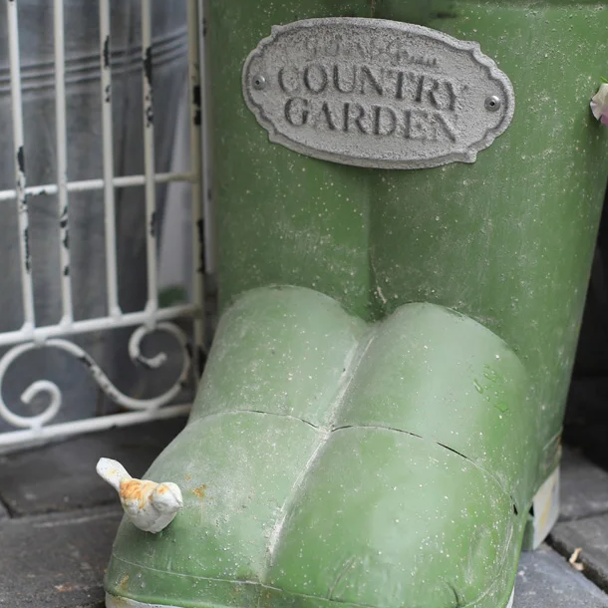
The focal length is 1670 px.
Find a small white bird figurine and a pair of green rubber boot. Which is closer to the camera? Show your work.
Small white bird figurine: at (143, 496), depth ≈ 70.9 cm
Pair of green rubber boot: at (371, 263), depth ≈ 79.4 cm
Depths: 70.9 < 79.4
Answer: small white bird figurine
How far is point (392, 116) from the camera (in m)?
0.753
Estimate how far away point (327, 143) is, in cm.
77.1
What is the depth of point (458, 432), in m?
0.753
